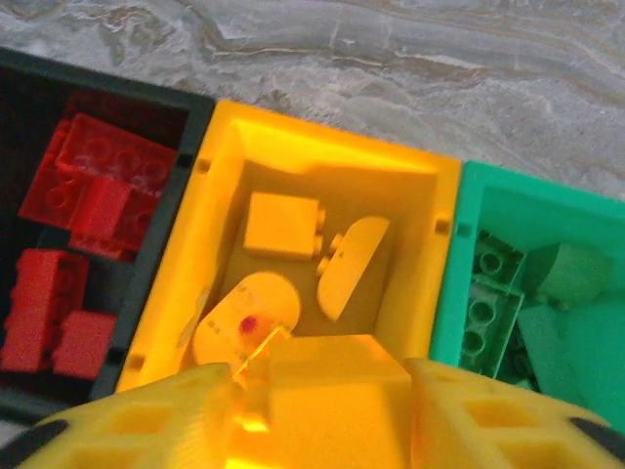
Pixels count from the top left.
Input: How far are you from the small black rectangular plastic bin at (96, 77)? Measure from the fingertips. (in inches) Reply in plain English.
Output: From the fingertips, the distance to the small black rectangular plastic bin at (96, 77) comes to 7 inches.
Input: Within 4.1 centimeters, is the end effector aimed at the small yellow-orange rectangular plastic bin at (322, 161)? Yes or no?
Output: yes
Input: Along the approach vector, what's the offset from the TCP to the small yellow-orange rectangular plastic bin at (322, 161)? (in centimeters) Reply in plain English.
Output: For the fingertips to be even with the small yellow-orange rectangular plastic bin at (322, 161), the arm must advance 12 centimeters.
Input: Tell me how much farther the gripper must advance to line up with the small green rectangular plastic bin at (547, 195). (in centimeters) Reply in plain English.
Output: For the fingertips to be even with the small green rectangular plastic bin at (547, 195), the arm must advance 10 centimeters.
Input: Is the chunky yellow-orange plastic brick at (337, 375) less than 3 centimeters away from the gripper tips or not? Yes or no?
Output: yes
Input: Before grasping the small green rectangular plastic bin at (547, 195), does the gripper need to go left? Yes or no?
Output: no
